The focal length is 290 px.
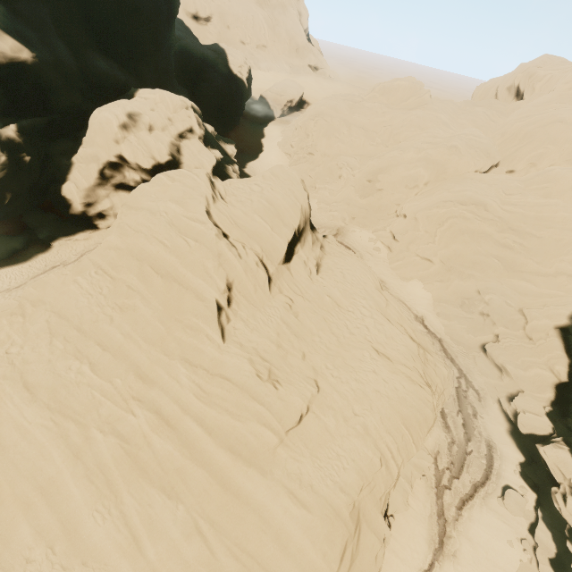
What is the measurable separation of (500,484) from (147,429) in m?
23.5

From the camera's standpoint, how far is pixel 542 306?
2436 centimetres

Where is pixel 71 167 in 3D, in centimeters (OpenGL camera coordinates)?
(-2073, 1147, -2770)

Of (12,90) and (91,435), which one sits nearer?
(91,435)

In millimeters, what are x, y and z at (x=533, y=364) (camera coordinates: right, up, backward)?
(18996, -6011, -21984)

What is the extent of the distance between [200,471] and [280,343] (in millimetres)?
6435

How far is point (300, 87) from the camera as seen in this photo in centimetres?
6606

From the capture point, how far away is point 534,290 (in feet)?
84.0

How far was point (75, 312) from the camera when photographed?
14094 millimetres

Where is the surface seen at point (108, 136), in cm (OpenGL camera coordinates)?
(-1583, 1336, -2552)

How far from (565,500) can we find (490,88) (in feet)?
192

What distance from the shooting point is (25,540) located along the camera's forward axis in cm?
1023

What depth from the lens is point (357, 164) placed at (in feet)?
135

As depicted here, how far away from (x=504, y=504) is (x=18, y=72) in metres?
49.8

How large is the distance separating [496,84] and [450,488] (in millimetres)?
59361

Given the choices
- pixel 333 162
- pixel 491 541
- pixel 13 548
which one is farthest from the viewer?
pixel 333 162

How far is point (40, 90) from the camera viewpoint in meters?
26.5

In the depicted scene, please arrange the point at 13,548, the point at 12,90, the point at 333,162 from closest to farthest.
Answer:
the point at 13,548, the point at 12,90, the point at 333,162

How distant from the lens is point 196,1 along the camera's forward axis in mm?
74062

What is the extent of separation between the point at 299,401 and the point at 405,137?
38885 millimetres

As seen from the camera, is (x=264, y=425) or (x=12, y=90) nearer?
(x=264, y=425)

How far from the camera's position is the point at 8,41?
76.5 ft
